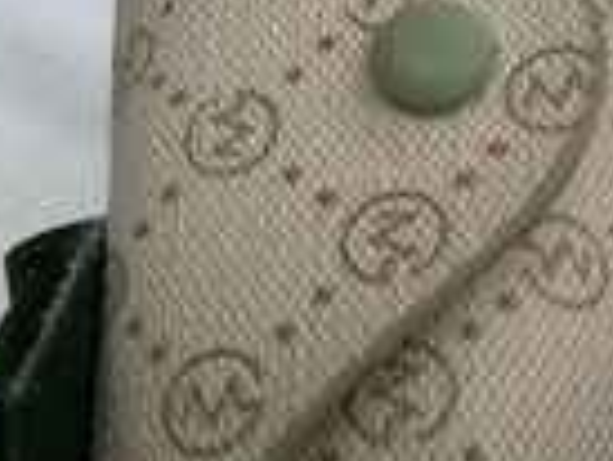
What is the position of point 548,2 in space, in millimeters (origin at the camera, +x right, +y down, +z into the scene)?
(21, -20, 88)

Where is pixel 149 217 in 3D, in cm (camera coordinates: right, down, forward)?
(-1.4, -0.1, 9.0)

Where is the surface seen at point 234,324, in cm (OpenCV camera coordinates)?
(-0.6, 0.8, 8.3)

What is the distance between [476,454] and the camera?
0.077 m

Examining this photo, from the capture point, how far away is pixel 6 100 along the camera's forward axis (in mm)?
324

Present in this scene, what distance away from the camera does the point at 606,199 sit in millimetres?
87

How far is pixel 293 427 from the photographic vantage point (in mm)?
78

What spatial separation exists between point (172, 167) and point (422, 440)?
34mm

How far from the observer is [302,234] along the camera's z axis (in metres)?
0.085

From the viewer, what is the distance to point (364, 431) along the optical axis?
78mm

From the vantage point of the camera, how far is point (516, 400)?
0.260ft

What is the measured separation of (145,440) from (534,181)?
0.131 ft

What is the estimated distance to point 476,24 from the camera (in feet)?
0.281

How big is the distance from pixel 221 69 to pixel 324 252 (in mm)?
21

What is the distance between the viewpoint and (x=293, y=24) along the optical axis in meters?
0.091

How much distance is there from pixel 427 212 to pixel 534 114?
0.013 m

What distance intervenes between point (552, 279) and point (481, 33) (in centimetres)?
2.2
